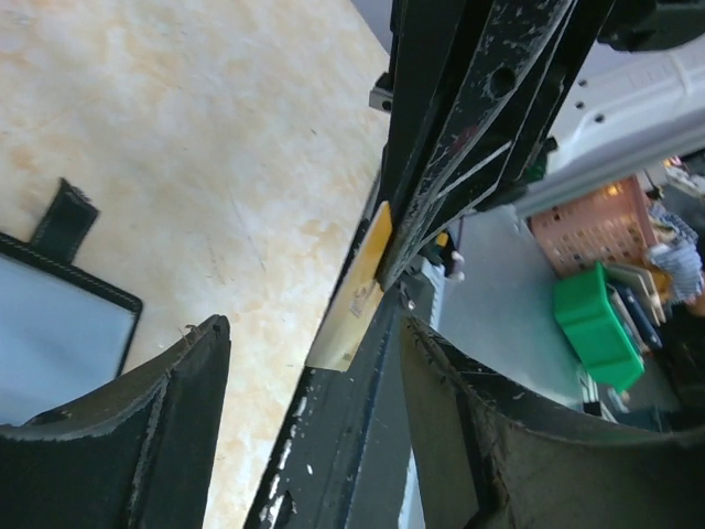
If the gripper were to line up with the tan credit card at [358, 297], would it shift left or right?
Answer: Right, judging by the image.
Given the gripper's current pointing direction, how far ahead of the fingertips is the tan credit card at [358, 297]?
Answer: 2.1 centimeters ahead.
